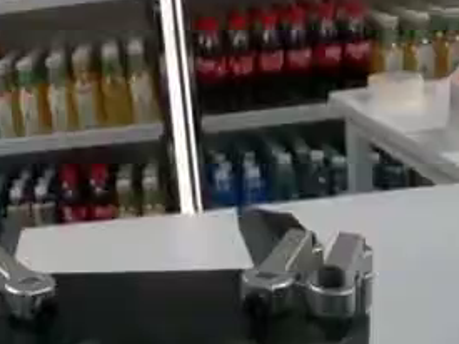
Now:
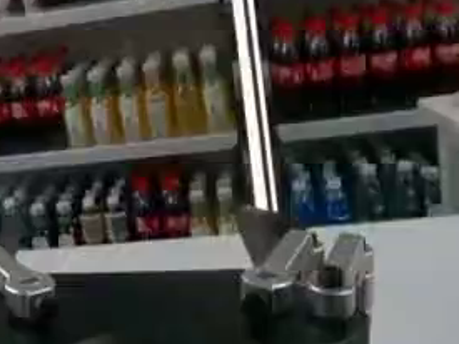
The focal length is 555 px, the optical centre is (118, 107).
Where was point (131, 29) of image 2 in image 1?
[60, 20]
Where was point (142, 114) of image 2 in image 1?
[71, 104]
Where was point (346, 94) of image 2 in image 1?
[265, 87]
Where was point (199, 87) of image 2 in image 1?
[127, 79]
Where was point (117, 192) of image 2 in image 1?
[46, 183]
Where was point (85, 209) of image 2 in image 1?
[13, 200]
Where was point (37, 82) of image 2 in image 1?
out of view
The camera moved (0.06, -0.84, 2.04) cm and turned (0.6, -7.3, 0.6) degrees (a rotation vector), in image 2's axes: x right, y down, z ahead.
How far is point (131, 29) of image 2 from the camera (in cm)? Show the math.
Match in image 1: (60, 20)
Lens distortion: small
Without the rotation = (60, 20) rotated by (-0.6, 7.3, -0.6) degrees = (130, 27)
Shift in y = 27 - 29 = -2 px, too small to triangulate
Depth by eye ≈ 169.5 cm
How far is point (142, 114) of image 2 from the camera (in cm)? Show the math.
Match in image 1: (71, 104)
Lens distortion: small
Without the rotation = (71, 104) rotated by (-0.6, 7.3, -0.6) degrees = (142, 110)
Shift in y = 110 - 114 = -4 px, too small to triangulate
Depth by eye ≈ 141.5 cm
